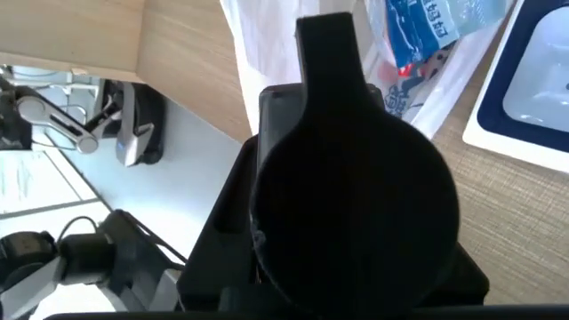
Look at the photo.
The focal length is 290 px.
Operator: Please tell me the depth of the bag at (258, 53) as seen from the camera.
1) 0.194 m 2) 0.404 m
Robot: 1)
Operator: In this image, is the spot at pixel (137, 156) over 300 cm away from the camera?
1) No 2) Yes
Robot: 1)
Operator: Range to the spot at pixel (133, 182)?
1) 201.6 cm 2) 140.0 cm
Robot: 1)
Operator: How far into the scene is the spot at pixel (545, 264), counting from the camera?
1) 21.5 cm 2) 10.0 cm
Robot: 1)
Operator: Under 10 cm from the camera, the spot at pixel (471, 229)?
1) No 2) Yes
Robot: 1)
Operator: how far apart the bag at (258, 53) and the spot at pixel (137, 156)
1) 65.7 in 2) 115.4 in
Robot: 1)
